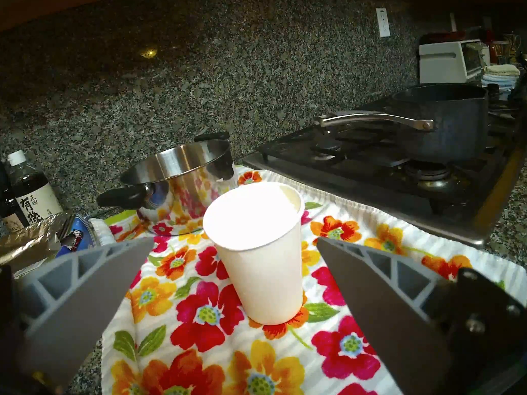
The 3D distance between the floral towel at (211,343) and the cup at (257,252) comes to 4 inches.
Looking through the camera, the cup is about 7 inches away.
The true length of the cup, not its pixel size, is 5 inches.
From where the picture was taken, the floral towel is about 8 inches away.
